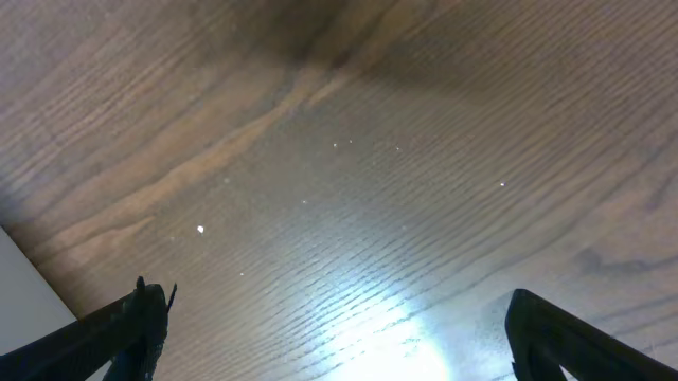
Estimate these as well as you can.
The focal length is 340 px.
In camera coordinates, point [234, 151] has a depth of 24.1 cm.
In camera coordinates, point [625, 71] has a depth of 21.2 cm.
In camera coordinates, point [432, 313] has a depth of 24.2 cm.
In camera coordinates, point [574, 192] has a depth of 22.3 cm.
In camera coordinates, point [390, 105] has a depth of 22.7 cm.
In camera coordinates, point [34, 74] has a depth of 24.8 cm.
